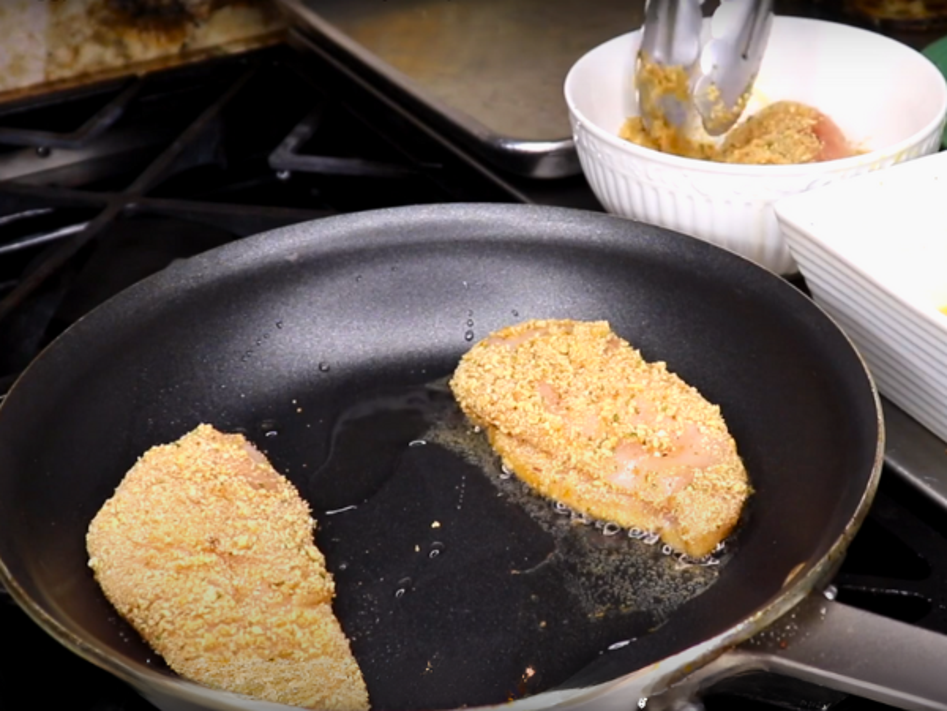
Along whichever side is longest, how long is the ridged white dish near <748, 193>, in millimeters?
about 148 mm
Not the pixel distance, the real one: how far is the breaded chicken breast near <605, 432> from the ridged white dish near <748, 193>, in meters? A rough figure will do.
about 0.11 m
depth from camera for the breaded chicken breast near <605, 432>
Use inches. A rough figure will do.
about 23 in
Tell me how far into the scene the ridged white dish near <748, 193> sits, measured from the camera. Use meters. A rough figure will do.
about 0.60 m
